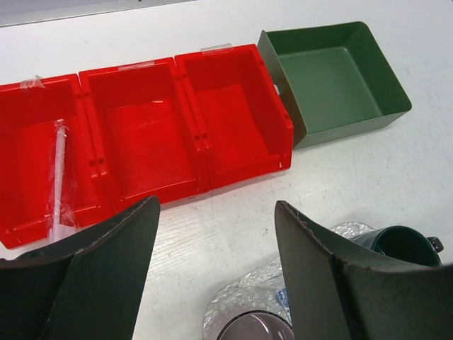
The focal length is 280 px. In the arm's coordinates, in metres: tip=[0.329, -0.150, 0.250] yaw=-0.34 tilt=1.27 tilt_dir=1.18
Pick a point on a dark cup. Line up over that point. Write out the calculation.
Dark cup: at (400, 242)
Where the gripper would land: (193, 251)
Offset right in the picture: about 0.258 m
Offset up in the picture: about 0.013 m
Picture right, in the arm's axes = (cos(yaw), sin(yaw)) = (cos(-0.34), sin(-0.34)) = (0.943, -0.333)
Picture up, in the arm's axes = (-sin(yaw), cos(yaw)) = (0.333, 0.943)
Move = offset right * picture right + offset up * picture up = 0.258 * (0.943, -0.333) + 0.013 * (0.333, 0.943) = (0.248, -0.074) m
Target = tip + move = (0.329, -0.150) + (0.248, -0.074) = (0.577, -0.224) m
Distance to move = sqrt(0.248^2 + (-0.074)^2) = 0.259 m
Already lined up (within 0.02 m)? 0.259 >= 0.02, so no
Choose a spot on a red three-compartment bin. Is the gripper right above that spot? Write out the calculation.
Red three-compartment bin: at (165, 130)
Where the gripper would land: (193, 251)
Offset right in the picture: about -0.051 m
Offset up in the picture: about 0.170 m
Picture right, in the arm's axes = (cos(yaw), sin(yaw)) = (cos(-0.34), sin(-0.34)) = (0.943, -0.333)
Picture up, in the arm's axes = (-sin(yaw), cos(yaw)) = (0.333, 0.943)
Move = offset right * picture right + offset up * picture up = -0.051 * (0.943, -0.333) + 0.170 * (0.333, 0.943) = (0.009, 0.177) m
Target = tip + move = (0.329, -0.150) + (0.009, 0.177) = (0.338, 0.027) m
Distance to move = sqrt(0.009^2 + 0.177^2) = 0.177 m
Lined up (within 0.02 m)? 0.177 >= 0.02, so no
